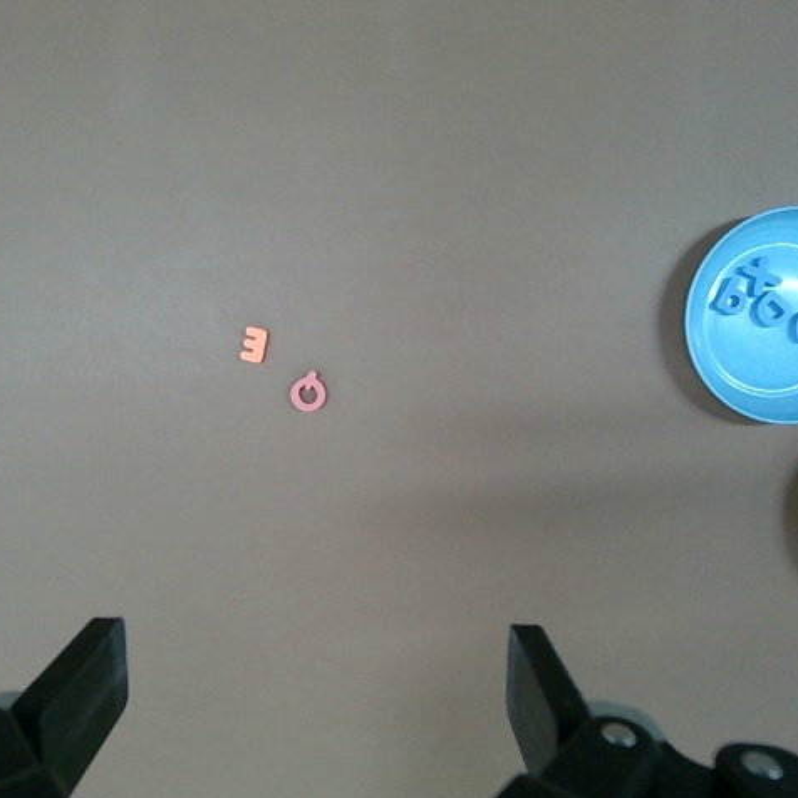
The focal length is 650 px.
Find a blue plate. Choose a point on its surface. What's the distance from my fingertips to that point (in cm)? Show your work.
Where the fingertips would meet: pixel (318, 655), depth ≈ 16.4 cm
Blue plate: pixel (787, 309), depth ≈ 60.8 cm
Forward = object depth - fingertip depth = 60.8 - 16.4 = 44.4 cm
Right of the fingertips ≈ 41.5 cm
Down from the fingertips ≈ -15.7 cm
Straight-line distance = √(forward² + right² + down²) = √(44.4² + 41.5² + (-15.7)²) = 62.8 cm
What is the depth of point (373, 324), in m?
0.619
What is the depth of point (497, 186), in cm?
60.7
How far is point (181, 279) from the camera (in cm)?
61.6
